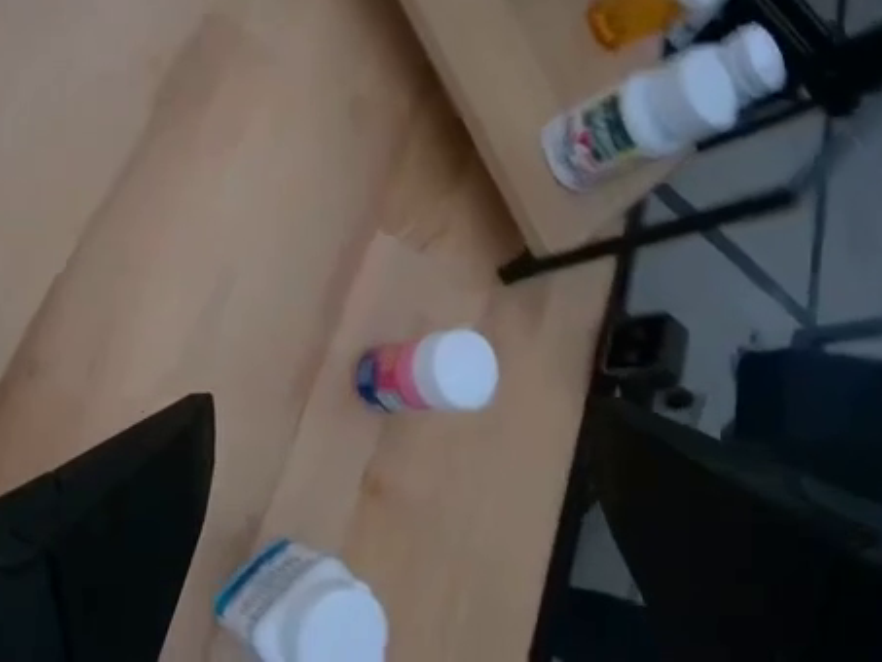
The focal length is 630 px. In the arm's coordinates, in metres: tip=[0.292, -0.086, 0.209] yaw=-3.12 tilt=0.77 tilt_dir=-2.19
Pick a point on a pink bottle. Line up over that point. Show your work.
Pink bottle: at (425, 374)
Spot straight below the gripper: (140, 457)
Gap right in the picture ≈ 0.114 m
Gap up in the picture ≈ 0.038 m
Picture right, in the arm's axes = (cos(yaw), sin(yaw)) = (cos(-3.12), sin(-3.12)) = (-1.000, -0.022)
Picture up, in the arm's axes = (-sin(yaw), cos(yaw)) = (0.022, -1.000)
Move = gap right * picture right + gap up * picture up = 0.114 * (-1.000, -0.022) + 0.038 * (0.022, -1.000) = (-0.113, -0.041) m
Goal = tip + move = (0.292, -0.086) + (-0.113, -0.041) = (0.179, -0.127) m
Length of the move = sqrt((-0.113)^2 + (-0.041)^2) = 0.120 m
Lined up already (within 0.02 m)? 0.120 >= 0.02, so no
